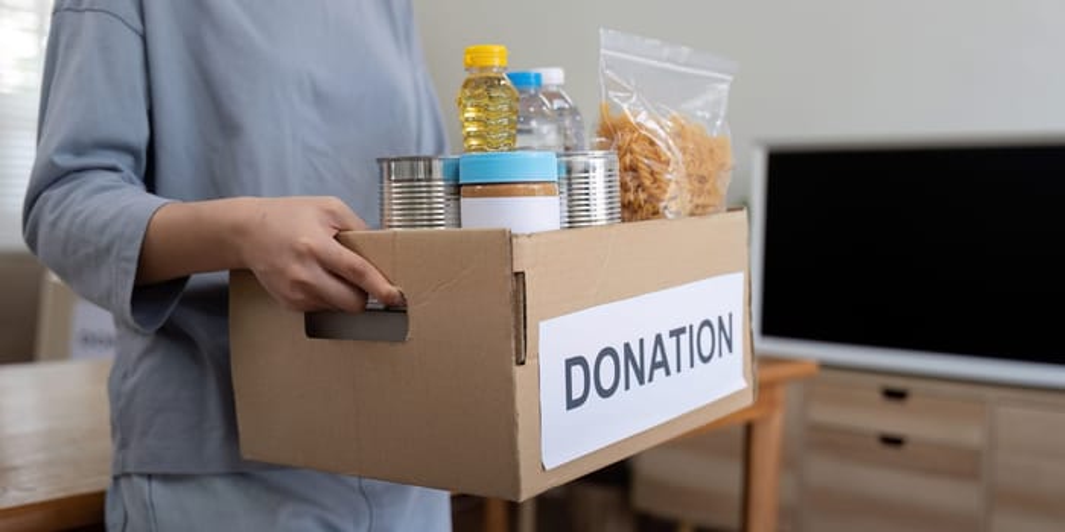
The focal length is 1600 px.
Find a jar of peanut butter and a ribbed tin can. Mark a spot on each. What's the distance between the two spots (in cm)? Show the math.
Jar of peanut butter: pixel (510, 190), depth ≈ 128.8 cm
Ribbed tin can: pixel (419, 192), depth ≈ 133.7 cm
Difference in the image plane ≈ 7.7 cm
Depth difference = 133.7 - 128.8 = 4.9 cm
Distance = sqrt(difference in the image plane^2 + depth difference^2) = sqrt(7.7^2 + 4.9^2) = 9.1 cm
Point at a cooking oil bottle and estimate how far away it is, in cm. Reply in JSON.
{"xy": [487, 101], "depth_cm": 144.2}
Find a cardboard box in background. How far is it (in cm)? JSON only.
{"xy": [504, 357], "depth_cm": 124.2}
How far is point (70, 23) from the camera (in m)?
1.392
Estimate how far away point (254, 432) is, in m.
1.402
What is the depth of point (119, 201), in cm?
132.6
